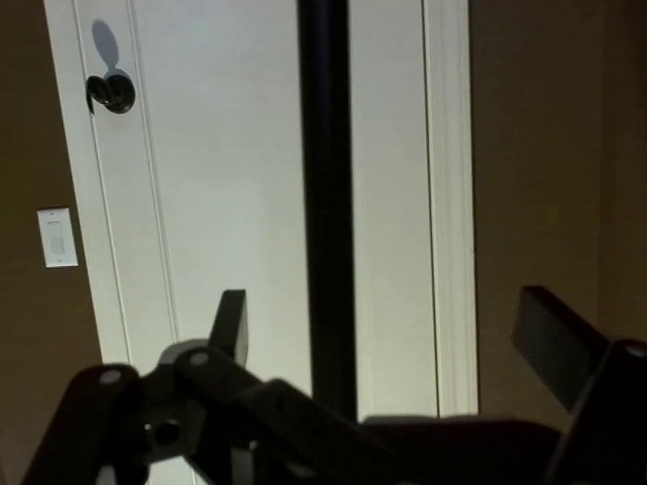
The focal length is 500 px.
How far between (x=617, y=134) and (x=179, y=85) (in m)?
0.683

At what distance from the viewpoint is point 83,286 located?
0.972m

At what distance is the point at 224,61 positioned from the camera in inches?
32.77

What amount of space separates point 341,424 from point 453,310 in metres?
0.763

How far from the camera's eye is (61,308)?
0.993 m

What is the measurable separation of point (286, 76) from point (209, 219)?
28.2cm

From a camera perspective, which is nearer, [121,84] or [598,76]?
[598,76]

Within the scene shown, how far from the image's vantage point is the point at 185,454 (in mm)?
113

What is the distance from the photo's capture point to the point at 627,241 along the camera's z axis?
74.2 centimetres

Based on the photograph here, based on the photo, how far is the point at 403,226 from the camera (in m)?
0.813

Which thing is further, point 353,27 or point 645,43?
point 353,27

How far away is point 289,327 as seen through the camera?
90.0 centimetres

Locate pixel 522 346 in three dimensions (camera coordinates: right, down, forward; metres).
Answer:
(0.061, 0.032, 0.159)

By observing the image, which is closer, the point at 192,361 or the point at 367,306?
the point at 192,361

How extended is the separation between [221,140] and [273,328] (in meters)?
0.348

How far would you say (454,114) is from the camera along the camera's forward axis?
771mm

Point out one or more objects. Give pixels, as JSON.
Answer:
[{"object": "pole", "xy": [329, 236]}]

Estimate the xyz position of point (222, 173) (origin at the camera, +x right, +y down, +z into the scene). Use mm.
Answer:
(-178, -121, 872)
